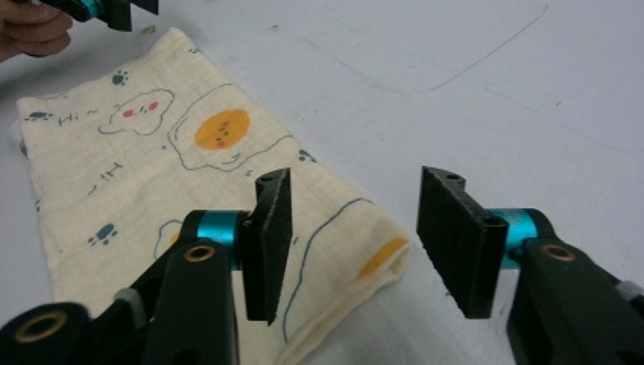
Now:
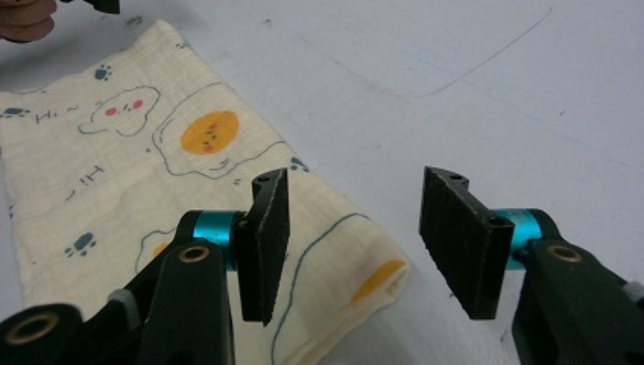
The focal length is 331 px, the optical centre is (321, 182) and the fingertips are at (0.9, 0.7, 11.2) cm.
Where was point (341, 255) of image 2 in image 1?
[347, 236]
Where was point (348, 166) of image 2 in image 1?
[353, 157]
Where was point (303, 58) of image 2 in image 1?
[309, 60]
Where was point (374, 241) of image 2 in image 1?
[378, 222]
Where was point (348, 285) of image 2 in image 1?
[355, 262]
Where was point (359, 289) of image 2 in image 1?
[365, 266]
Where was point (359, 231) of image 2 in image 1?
[364, 215]
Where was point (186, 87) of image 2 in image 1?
[198, 89]
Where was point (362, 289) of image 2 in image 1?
[368, 266]
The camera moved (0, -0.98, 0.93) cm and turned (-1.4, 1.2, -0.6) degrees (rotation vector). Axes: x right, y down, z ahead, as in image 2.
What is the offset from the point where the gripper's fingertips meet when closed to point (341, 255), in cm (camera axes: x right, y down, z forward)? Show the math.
Same point in image 1: (347, 236)
Lens distortion: small
With the camera's turn undone = (347, 236) rotated by (1.4, -1.2, 0.6) degrees = (339, 228)
Parallax in y = 228 - 255 = -27 px
Pixels from centre = 228 - 182 = 46 px
Depth = (focal length * move down - pixels from centre * move ahead) / parallax = (331 * (-0.98) - 46 * 0.93) / (-27) = (-324.38 - 42.78) / (-27) = -367.16 / (-27) = 13.6 cm
Right of the camera = (x - centre x) * depth / focal length = (341 - 321) * 13.6 / 331 = 0.8 cm
Down from the camera = (y - centre y) * depth / focal length = (255 - 182) * 13.6 / 331 = 3.0 cm
Offset = (right, down, depth) - fingertips = (0.8, 3.0, 13.6) - (0.9, 0.7, 11.2) = (-0.1, 2.3, 2.4) cm
Would closing now pinch that exact spot? no
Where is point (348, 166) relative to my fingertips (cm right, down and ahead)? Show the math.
Same point in image 1: (353, 157)
Lens distortion: small
With the camera's turn undone = (353, 157) rotated by (1.4, -1.2, 0.6) degrees = (346, 149)
Parallax in y = 149 - 166 = -17 px
Pixels from centre = 149 - 182 = -33 px
Depth = (focal length * move down - pixels from centre * move ahead) / parallax = (331 * (-0.98) - (-33) * 0.93) / (-17) = (-324.38 - (-30.69)) / (-17) = -293.69 / (-17) = 17.3 cm
Right of the camera = (x - centre x) * depth / focal length = (348 - 321) * 17.3 / 331 = 1.4 cm
Down from the camera = (y - centre y) * depth / focal length = (166 - 182) * 17.3 / 331 = -0.8 cm
Offset = (right, down, depth) - fingertips = (1.4, -0.8, 17.3) - (0.9, 0.7, 11.2) = (0.5, -1.5, 6.1) cm
Would closing now pinch that exact spot? no
